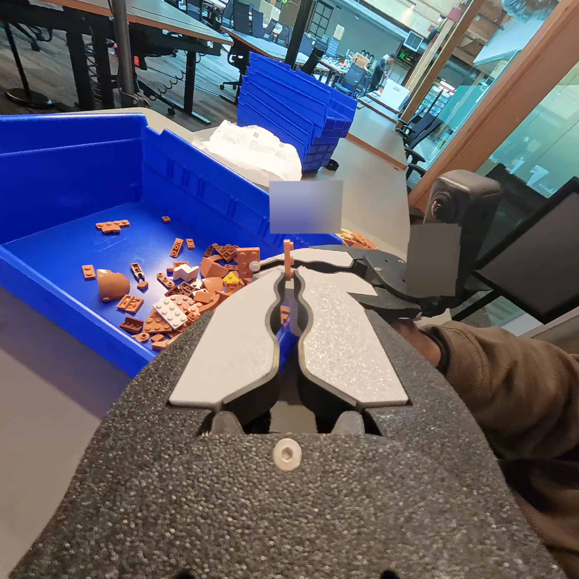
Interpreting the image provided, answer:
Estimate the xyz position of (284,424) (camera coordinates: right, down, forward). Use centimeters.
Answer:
(-0.5, 12.4, 22.3)

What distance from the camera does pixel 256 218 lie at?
0.961 feet

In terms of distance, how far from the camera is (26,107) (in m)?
1.724

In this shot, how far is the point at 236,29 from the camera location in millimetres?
3465

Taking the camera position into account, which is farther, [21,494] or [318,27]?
[318,27]

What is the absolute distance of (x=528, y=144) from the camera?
2.962 meters

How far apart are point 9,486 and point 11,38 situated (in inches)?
108.25

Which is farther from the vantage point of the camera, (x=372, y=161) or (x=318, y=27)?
(x=318, y=27)

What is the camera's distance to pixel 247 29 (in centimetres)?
364.6

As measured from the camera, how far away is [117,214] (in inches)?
11.98

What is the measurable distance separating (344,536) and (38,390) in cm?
23.5

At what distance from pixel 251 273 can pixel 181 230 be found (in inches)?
8.02

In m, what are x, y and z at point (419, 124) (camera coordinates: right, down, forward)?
(2.144, -2.722, 4.012)

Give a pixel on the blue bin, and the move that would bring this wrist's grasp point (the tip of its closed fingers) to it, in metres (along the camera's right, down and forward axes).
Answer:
[78,162], offset (-0.215, -0.120, 0.104)

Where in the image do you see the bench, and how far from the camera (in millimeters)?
(47,391), 176 millimeters

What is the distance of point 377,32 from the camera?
4740 millimetres

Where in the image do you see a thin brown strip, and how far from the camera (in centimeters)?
(288, 255), 14.0 centimeters

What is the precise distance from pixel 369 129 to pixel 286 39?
15.150 feet

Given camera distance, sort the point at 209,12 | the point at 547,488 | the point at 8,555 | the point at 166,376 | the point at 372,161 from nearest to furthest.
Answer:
the point at 166,376 < the point at 8,555 < the point at 547,488 < the point at 372,161 < the point at 209,12

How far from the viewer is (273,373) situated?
0.071 m
